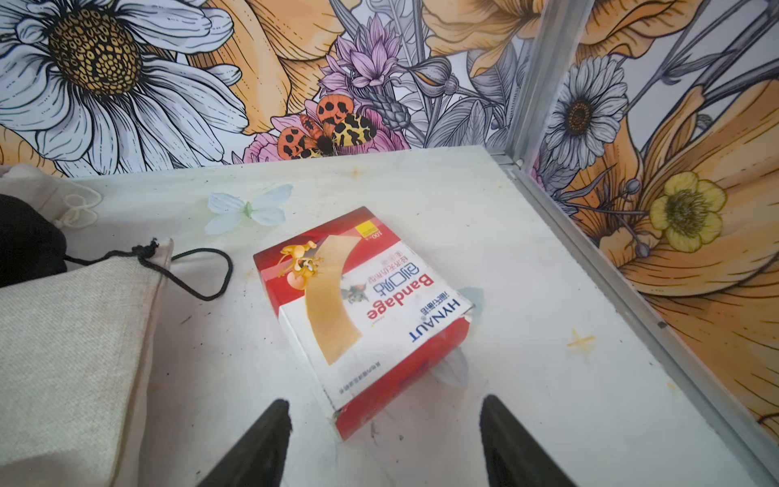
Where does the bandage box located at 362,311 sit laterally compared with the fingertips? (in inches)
left by 0.6 inches

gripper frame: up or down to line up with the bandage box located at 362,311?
down

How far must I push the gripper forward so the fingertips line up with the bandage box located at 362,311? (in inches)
3.2 inches

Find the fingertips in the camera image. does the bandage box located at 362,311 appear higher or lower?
higher

